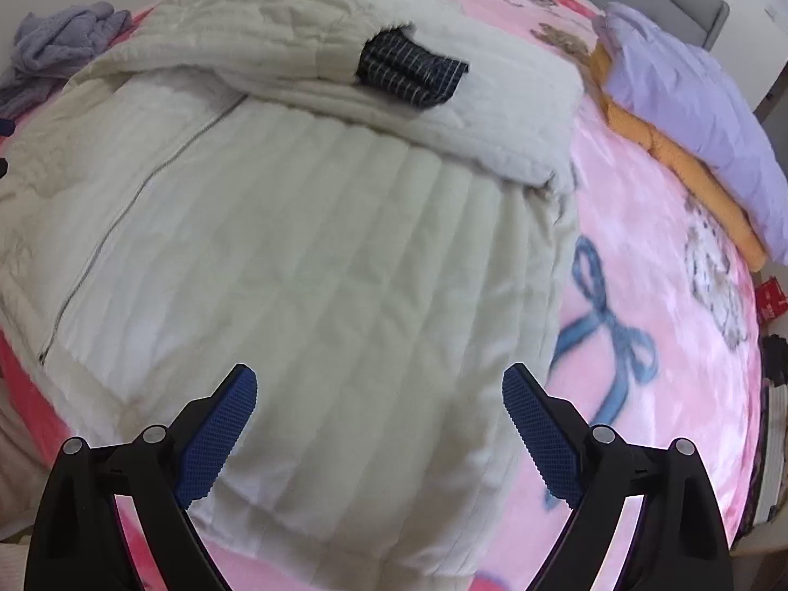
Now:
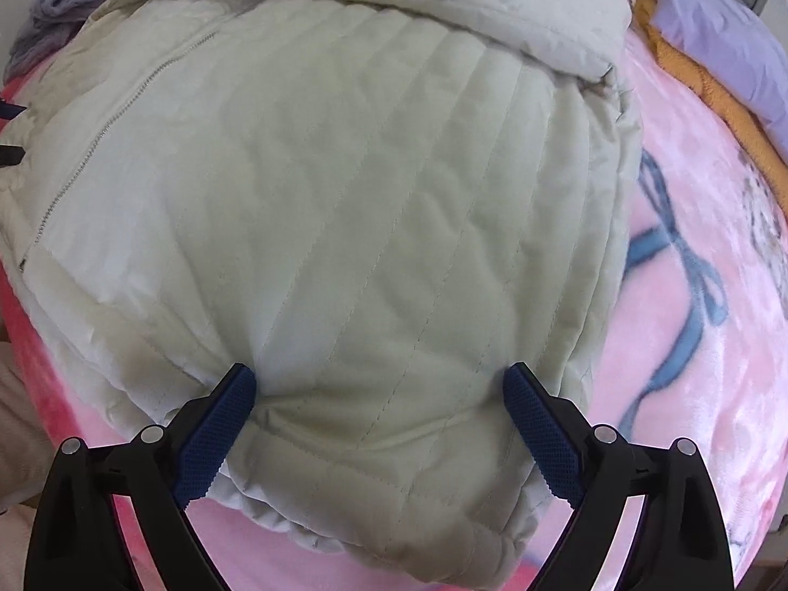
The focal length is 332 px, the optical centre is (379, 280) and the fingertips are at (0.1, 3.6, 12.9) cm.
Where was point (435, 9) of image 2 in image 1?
[399, 128]
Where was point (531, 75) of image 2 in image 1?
[480, 188]
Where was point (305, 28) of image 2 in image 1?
[285, 147]
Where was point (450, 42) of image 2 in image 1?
[410, 164]
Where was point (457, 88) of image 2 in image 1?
[413, 218]
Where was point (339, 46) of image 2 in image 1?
[315, 172]
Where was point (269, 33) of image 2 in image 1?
[252, 150]
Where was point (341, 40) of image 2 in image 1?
[316, 165]
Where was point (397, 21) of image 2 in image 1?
[365, 142]
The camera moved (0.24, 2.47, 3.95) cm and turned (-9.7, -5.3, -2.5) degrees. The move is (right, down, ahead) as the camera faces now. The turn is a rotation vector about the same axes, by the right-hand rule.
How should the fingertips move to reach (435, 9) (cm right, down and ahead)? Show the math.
Match in image 1: (399, 128)
Lens distortion: too large to triangulate
Estimated depth ≈ 14.7 cm
Right of the camera ≈ 3.4 cm
Down from the camera ≈ -16.2 cm
Offset = (right, down, depth) - fingertips = (3.4, -16.2, 14.7) - (0.1, 3.6, 12.9) = (3.3, -19.8, 1.8) cm
Would closing now pinch that exact spot? no
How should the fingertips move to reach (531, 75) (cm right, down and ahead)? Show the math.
Match in image 1: (480, 188)
Lens distortion: too large to triangulate
Estimated depth ≈ 13.7 cm
Right of the camera ≈ 8.1 cm
Down from the camera ≈ -10.9 cm
Offset = (right, down, depth) - fingertips = (8.1, -10.9, 13.7) - (0.1, 3.6, 12.9) = (8.0, -14.5, 0.8) cm
Would closing now pinch that exact spot? no
